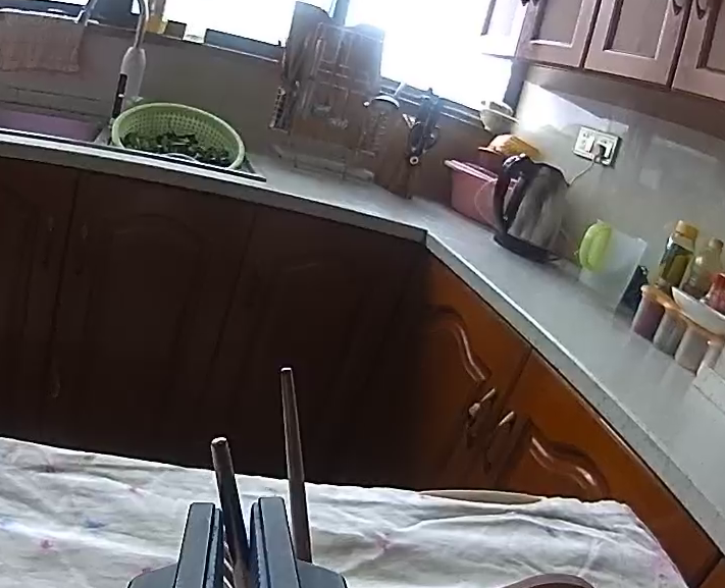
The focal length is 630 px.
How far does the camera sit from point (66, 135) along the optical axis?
1329 millimetres

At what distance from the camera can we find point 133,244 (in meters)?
1.166

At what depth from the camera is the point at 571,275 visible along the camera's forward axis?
1441 millimetres

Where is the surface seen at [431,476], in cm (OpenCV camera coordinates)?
(13.5, 32.9, 112.4)

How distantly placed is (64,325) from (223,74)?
805mm

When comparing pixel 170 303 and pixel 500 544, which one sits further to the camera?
pixel 170 303

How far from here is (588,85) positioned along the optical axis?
1.570 metres

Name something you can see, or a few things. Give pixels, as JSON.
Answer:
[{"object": "dark chopstick", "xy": [225, 480]}]

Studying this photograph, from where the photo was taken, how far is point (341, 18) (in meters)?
1.813

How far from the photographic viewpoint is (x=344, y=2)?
5.912 feet

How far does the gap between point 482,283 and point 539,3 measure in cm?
89.1

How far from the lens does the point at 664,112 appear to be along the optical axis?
133.2 centimetres

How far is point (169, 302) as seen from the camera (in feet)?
4.052

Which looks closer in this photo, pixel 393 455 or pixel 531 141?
pixel 393 455

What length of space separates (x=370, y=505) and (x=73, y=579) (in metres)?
0.231

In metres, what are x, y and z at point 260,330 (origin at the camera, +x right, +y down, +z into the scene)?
(-0.214, 0.077, 1.314)

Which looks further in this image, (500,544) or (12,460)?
(500,544)

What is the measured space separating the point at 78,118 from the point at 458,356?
1.063 meters
